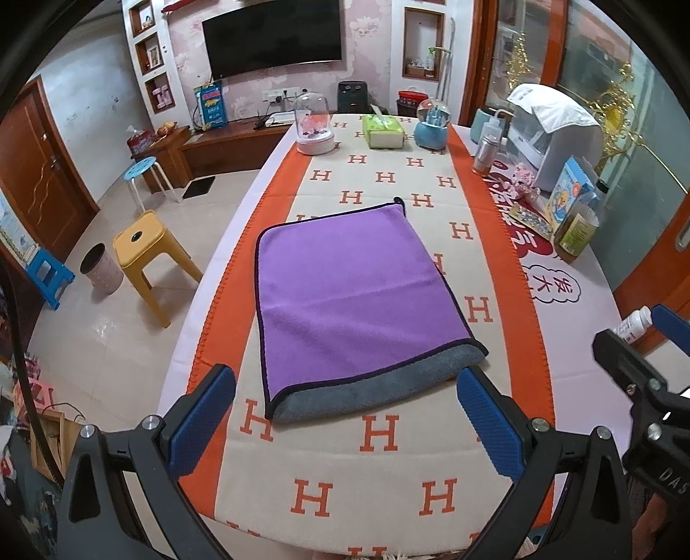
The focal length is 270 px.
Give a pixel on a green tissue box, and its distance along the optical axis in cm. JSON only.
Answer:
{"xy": [382, 131], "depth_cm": 61.2}

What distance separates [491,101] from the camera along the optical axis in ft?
3.608

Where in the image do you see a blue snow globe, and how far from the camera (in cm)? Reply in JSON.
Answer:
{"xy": [433, 125], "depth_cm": 60.6}

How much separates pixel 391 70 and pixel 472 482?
227.4 cm

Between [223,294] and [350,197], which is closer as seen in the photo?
[223,294]

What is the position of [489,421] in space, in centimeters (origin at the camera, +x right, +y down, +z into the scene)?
(5.3, 4.7, 7.8)

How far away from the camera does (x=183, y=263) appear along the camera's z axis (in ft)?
3.777

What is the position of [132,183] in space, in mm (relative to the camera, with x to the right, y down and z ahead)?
(-1575, -807, 1381)

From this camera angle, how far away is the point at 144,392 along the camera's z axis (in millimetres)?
1012

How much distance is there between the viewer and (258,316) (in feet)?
1.220

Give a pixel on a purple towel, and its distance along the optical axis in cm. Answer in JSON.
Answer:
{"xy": [345, 297], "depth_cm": 38.7}

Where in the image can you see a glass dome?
(314, 125)

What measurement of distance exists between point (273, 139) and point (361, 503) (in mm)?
2134

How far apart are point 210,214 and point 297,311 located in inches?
67.51

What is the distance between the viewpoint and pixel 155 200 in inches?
75.55

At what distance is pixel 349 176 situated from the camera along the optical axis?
576 mm

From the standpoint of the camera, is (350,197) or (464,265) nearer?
(464,265)

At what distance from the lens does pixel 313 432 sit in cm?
28.7

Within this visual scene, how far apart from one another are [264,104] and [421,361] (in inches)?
94.00

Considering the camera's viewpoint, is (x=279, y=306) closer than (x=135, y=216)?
Yes

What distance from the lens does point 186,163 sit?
1886 mm

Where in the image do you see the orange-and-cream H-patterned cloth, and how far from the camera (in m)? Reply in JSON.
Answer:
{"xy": [388, 435], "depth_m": 0.282}
